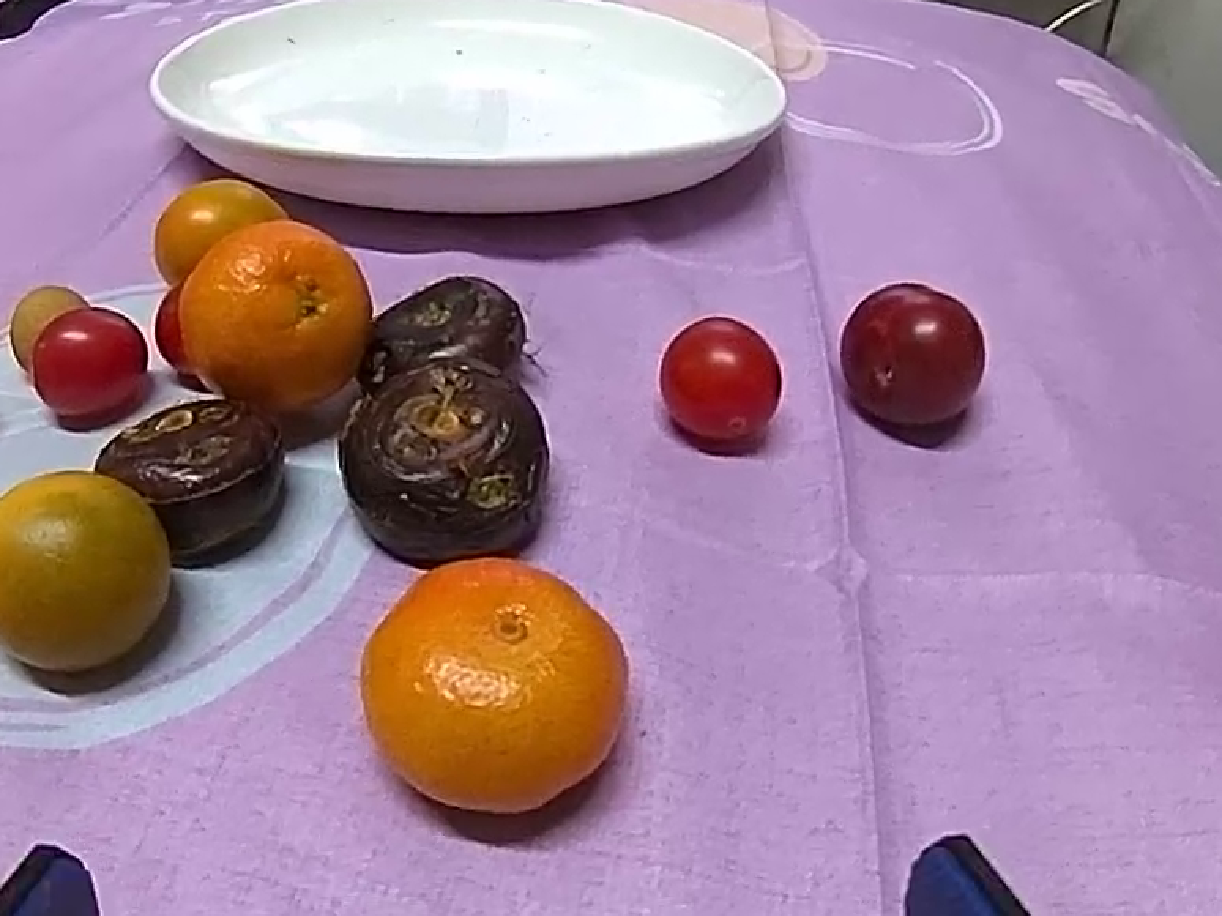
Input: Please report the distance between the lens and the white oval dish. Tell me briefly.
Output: About 39.5 cm.
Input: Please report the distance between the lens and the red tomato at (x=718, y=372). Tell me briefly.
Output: About 22.4 cm.
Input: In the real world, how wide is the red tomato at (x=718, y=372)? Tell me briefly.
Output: The red tomato at (x=718, y=372): about 3.0 cm.
